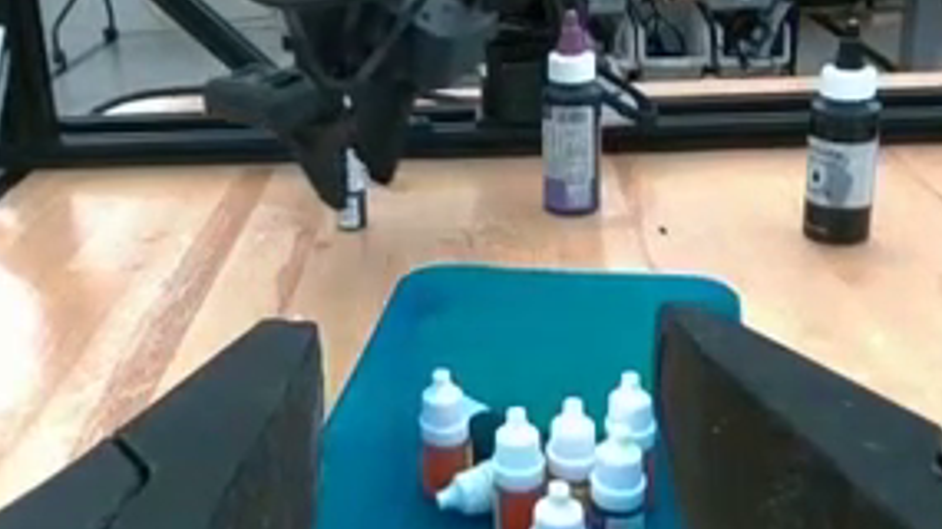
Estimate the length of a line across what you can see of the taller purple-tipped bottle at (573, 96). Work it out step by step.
Real size ≈ 12.6 cm
Edge pixels: (573, 11), (573, 213)
Size in pixels = 213 - 11 = 202 px
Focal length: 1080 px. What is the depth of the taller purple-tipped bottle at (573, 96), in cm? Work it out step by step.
Depth = focal length * real size / size in pixels = 1080 * 12.6 / 202 = 67.4 cm
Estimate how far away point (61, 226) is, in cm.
71.3
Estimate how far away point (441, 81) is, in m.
0.566
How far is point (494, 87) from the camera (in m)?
0.782
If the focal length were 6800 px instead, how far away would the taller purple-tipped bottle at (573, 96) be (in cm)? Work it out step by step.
Depth = focal length * real size / size in pixels = 6800 * 12.6 / 202 = 424.2 cm
